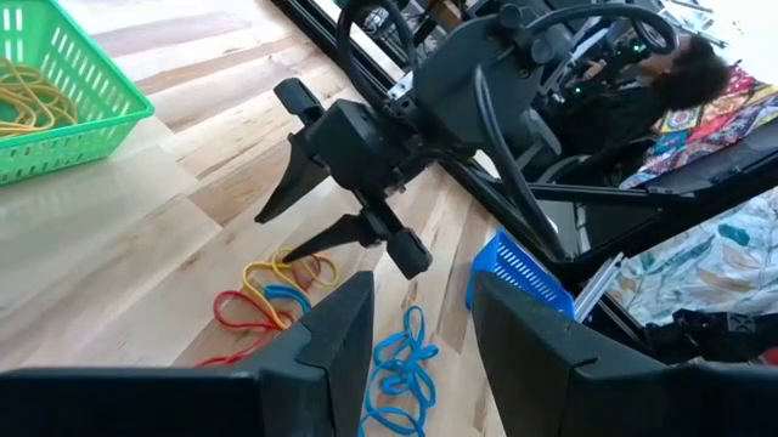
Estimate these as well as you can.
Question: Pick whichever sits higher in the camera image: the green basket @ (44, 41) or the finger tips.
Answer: The green basket @ (44, 41) is higher in the camera image.

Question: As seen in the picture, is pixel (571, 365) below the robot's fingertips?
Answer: Yes.

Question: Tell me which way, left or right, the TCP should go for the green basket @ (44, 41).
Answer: Confirmed: left.

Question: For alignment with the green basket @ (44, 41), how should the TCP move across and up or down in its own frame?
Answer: It's 26.1 cm left and 8.1 cm up.

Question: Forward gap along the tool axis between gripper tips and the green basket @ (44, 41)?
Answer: About 21.1 cm.

